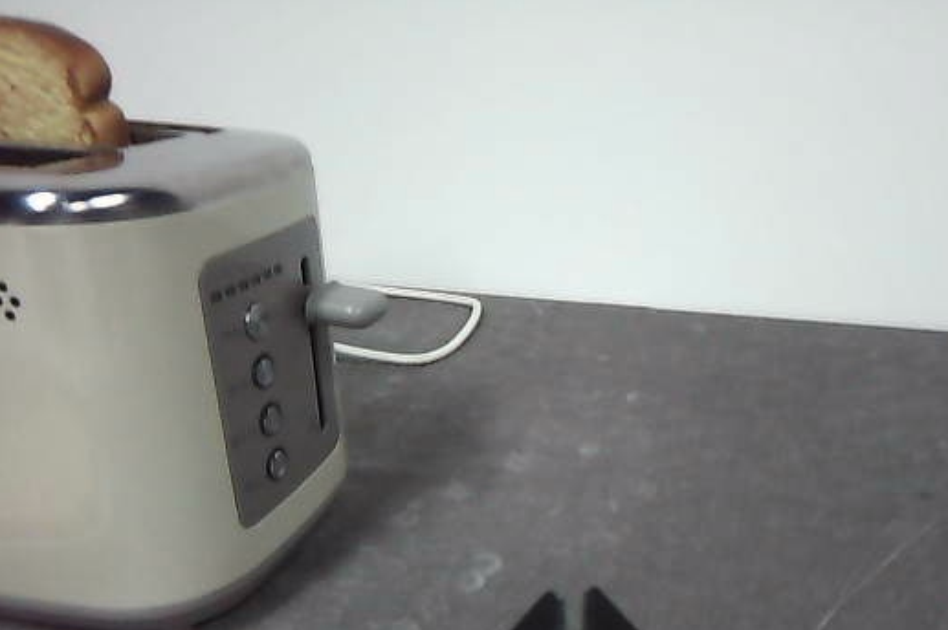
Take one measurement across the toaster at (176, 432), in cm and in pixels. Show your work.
Actual size ≈ 20.7 cm
Opposite edges: (176, 125), (176, 629)
Size in pixels = 629 - 125 = 504 px
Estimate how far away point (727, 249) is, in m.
0.697
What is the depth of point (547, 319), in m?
0.698
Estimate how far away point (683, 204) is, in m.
0.687
